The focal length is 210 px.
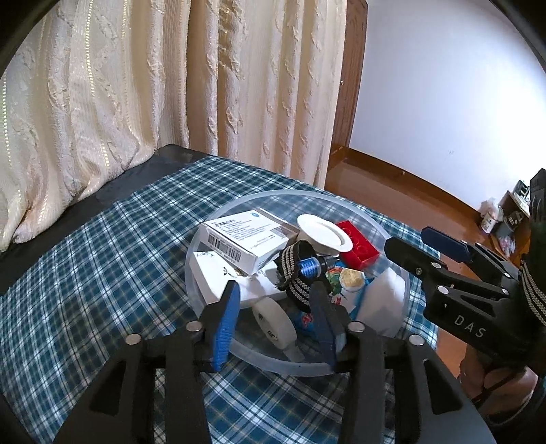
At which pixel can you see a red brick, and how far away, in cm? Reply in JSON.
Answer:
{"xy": [358, 246], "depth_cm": 22.4}

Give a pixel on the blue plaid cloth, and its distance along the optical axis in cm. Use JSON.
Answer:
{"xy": [102, 273], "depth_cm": 19.0}

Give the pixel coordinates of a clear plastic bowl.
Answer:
(192, 287)

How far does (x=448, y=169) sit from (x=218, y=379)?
2625 mm

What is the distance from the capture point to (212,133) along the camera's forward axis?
20.92 inches

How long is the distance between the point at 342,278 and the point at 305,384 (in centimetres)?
10.3

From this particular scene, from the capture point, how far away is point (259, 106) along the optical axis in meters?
0.73

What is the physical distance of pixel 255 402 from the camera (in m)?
0.12

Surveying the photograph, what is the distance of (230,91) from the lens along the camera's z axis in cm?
51.2

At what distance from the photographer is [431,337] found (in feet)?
0.51

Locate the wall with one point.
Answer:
(443, 102)

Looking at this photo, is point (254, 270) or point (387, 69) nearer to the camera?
point (254, 270)

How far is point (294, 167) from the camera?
3.798 ft

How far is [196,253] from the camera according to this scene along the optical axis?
165 mm

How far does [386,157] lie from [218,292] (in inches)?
97.65

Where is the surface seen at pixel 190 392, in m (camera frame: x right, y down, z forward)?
(-0.024, 0.046, 0.044)

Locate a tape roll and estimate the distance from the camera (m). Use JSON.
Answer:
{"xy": [273, 321], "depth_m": 0.143}

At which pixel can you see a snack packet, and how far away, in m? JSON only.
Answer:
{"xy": [348, 280], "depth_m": 0.188}

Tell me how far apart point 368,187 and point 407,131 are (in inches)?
32.26

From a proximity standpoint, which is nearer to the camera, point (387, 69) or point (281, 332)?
point (281, 332)

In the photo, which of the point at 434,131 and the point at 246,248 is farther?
the point at 434,131

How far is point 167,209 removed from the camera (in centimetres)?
28.8

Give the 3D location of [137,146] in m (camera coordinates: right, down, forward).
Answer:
(-0.318, -0.201, 0.386)
